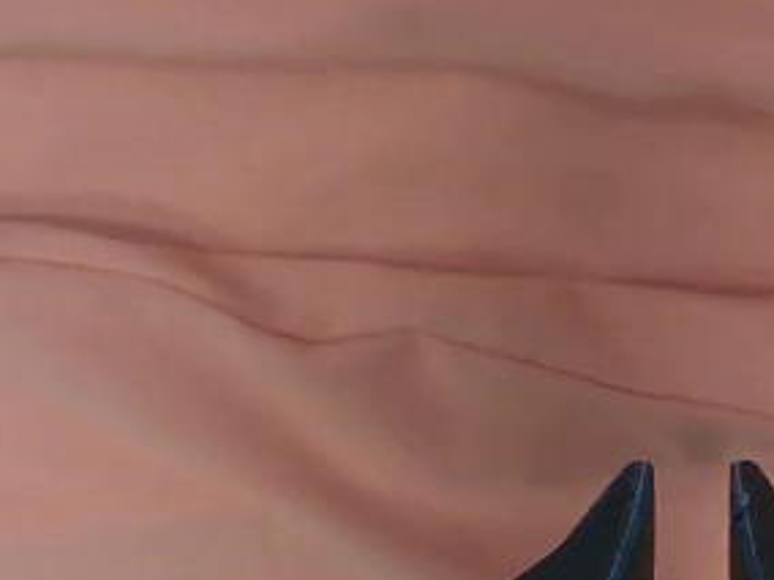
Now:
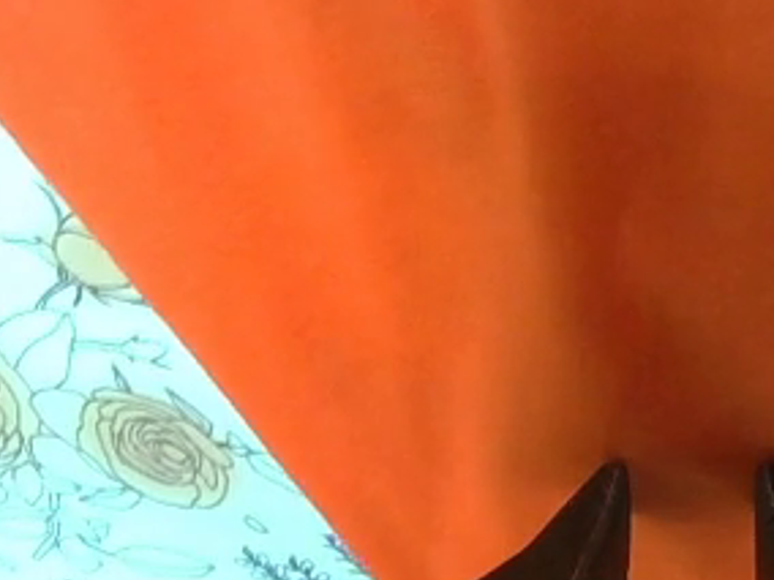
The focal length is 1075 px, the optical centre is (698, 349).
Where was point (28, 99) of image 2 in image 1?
out of view
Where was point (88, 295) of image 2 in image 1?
out of view
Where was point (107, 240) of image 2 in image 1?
out of view
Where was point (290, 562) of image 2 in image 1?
out of view
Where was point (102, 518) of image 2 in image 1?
out of view
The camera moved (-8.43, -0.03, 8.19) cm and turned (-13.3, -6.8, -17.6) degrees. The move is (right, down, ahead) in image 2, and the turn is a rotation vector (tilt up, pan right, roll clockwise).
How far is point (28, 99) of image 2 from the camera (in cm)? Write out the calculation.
In image 1: out of view, so can't triangulate
Depth by eye ≈ 13.1 cm
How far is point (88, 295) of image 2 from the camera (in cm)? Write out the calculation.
In image 1: out of view, so can't triangulate
Depth by eye ≈ 15.6 cm
